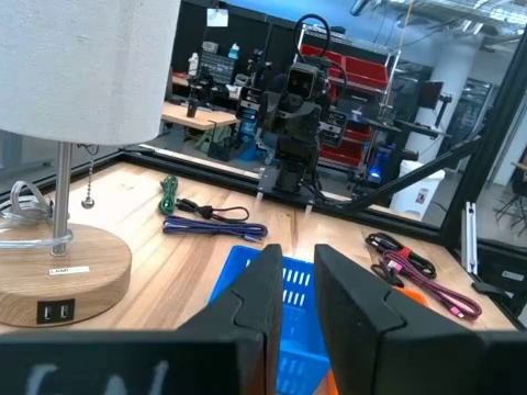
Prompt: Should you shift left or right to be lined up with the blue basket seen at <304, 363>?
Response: Right

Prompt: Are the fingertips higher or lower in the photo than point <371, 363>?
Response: Higher

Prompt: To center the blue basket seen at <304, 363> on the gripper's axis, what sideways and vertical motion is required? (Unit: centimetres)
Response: 1.8 centimetres right and 15.3 centimetres down

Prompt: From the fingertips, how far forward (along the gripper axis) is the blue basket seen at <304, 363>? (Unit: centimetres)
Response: Around 11.5 centimetres

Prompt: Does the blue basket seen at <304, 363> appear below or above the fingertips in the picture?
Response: Below

